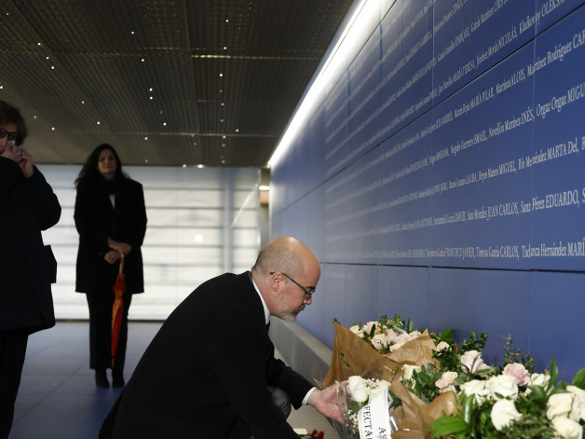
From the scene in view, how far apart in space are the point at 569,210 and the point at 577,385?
1.49 ft

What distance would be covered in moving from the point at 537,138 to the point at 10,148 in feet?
6.48

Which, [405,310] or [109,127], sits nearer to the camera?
[405,310]

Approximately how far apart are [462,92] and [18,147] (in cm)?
175

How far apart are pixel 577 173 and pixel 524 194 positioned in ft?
1.18

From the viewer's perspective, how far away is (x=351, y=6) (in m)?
5.13

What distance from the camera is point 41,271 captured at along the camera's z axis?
3.02 meters

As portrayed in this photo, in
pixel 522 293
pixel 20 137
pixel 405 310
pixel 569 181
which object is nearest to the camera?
pixel 569 181

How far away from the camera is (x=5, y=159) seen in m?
2.99

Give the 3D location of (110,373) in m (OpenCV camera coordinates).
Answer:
(-1.69, 1.42, 7.24)

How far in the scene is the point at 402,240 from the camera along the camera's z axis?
3.93 metres

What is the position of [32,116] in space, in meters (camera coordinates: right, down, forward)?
(-3.03, -1.19, 9.05)

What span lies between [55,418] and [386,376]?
3.16 meters

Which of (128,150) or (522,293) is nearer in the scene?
(522,293)

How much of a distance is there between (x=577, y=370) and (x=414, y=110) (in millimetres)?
1861

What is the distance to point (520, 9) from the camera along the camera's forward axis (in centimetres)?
243

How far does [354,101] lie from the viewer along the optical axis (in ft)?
17.6

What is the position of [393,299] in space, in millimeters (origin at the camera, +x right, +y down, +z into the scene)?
(536, 426, 4192)

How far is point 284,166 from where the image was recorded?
1089 centimetres

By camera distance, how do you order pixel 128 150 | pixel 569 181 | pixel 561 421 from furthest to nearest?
pixel 128 150 → pixel 569 181 → pixel 561 421

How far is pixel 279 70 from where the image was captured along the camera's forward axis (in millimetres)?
6886

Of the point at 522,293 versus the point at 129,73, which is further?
the point at 129,73

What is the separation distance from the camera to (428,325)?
3499mm
